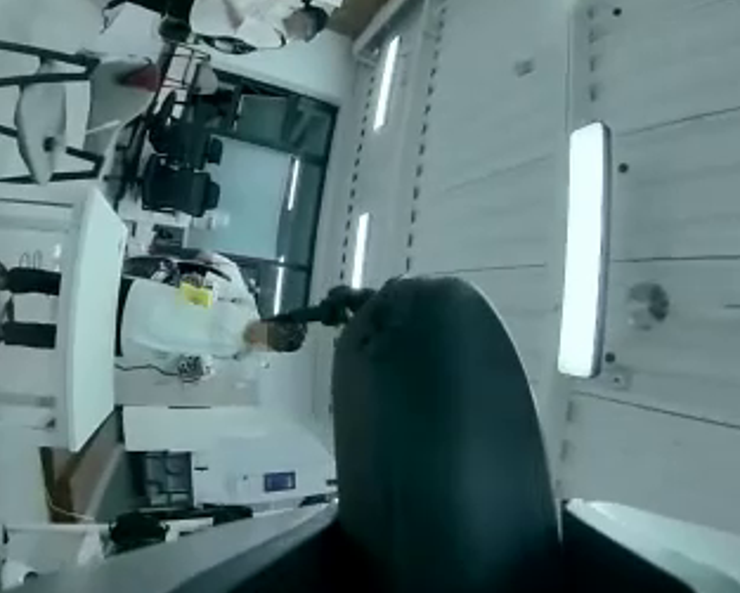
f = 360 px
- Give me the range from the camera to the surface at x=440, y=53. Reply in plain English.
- The surface at x=440, y=53 appears at a camera distance of 3.51 m.
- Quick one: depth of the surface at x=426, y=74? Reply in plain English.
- Along the camera's viewing axis, the surface at x=426, y=74 is 3.61 m out.
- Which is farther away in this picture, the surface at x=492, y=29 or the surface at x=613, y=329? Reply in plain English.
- When the surface at x=492, y=29 and the surface at x=613, y=329 are compared by camera distance, the farther is the surface at x=492, y=29.
